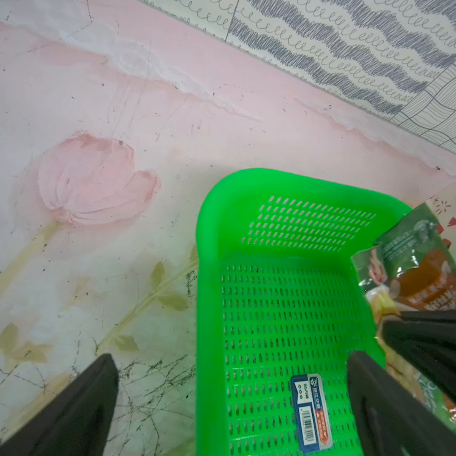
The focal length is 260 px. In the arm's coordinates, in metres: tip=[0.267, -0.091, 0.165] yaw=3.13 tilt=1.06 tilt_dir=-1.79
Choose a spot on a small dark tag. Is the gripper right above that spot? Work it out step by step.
Small dark tag: pixel (310, 411)
Going straight down, the gripper lands at: (198, 374)
Error right in the image ~ 0.127 m
Error up in the image ~ -0.023 m
Image right, in the arm's axes = (cos(yaw), sin(yaw)) = (cos(3.13), sin(3.13)) = (-1.000, 0.012)
Image up, in the arm's axes = (-sin(yaw), cos(yaw)) = (-0.012, -1.000)
Move = error right * image right + error up * image up = 0.127 * (-1.000, 0.012) + (-0.023) * (-0.012, -1.000) = (-0.127, 0.025) m
Goal = tip + move = (0.267, -0.091) + (-0.127, 0.025) = (0.140, -0.066) m
Distance to move = sqrt((-0.127)**2 + 0.025**2) = 0.129 m
Lined up (within 0.02 m)? 0.129 >= 0.02, so no
